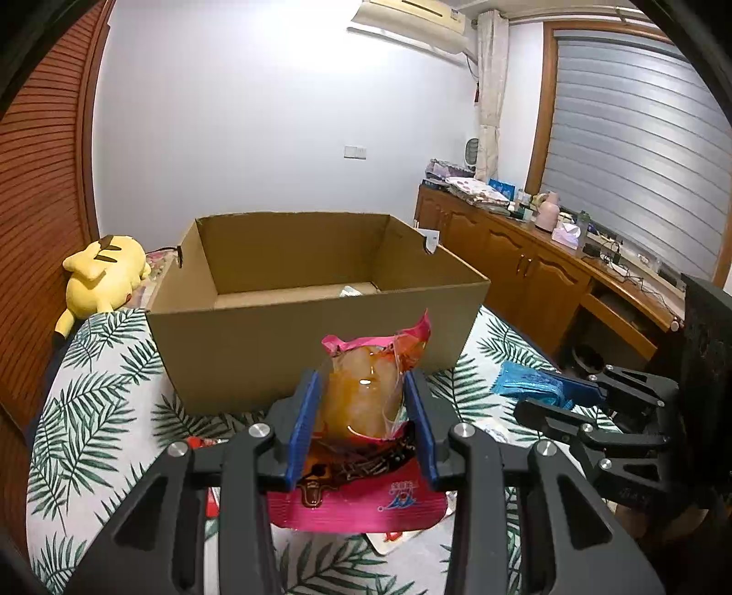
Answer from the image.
What depth would a depth sensor at the camera report for the surface at (262, 155) in m? Round it.
=> From the viewpoint of this photo, the surface at (262, 155) is 1.6 m away.
What depth would a depth sensor at the camera report for the surface at (357, 121) in m? Round it.
=> From the viewpoint of this photo, the surface at (357, 121) is 1.7 m away.
What depth would a depth sensor at the camera report for the surface at (536, 162) in m? Round it.
=> From the viewpoint of this photo, the surface at (536, 162) is 1.5 m away.
What depth would a depth sensor at the camera report for the surface at (554, 164) in m? Round it.
=> From the viewpoint of this photo, the surface at (554, 164) is 1.4 m away.
